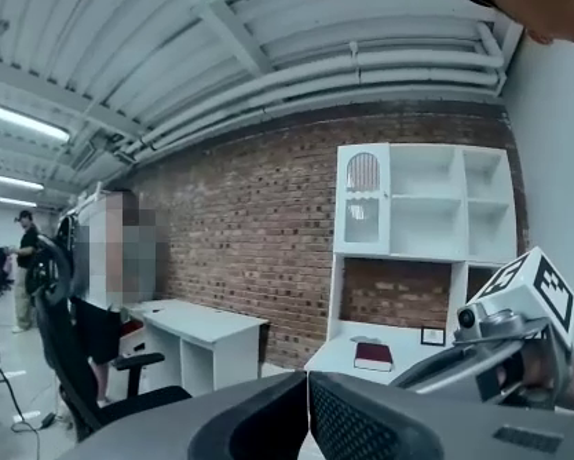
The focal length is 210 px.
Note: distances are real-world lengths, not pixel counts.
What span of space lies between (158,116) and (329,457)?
3303 millimetres

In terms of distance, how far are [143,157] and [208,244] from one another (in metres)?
1.775

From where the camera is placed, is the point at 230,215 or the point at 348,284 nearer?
the point at 348,284

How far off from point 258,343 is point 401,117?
207.0cm

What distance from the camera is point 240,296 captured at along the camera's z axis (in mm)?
1699

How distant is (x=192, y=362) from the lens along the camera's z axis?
3.764 feet

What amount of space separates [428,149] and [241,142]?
1662 millimetres

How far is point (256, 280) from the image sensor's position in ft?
5.447

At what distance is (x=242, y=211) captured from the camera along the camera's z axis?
186.1cm

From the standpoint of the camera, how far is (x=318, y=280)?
56.70 inches

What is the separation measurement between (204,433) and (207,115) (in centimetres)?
236.6

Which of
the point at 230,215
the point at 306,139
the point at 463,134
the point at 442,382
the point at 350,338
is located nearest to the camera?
the point at 442,382

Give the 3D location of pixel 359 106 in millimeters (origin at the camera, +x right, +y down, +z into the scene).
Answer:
(581, -1049, 1601)

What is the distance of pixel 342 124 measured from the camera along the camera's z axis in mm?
1631

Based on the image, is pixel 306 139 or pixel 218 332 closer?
pixel 218 332

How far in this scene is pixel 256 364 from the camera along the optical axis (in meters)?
1.379

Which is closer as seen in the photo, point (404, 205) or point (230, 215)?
point (404, 205)

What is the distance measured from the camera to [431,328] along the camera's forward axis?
985mm

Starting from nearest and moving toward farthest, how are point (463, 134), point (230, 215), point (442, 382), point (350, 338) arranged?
point (442, 382), point (350, 338), point (463, 134), point (230, 215)

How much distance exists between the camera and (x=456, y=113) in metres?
1.252

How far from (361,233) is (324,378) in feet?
3.484

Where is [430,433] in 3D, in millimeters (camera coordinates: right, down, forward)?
(41, 57, 34)

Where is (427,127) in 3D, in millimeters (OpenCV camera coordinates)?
(1020, -814, 1330)
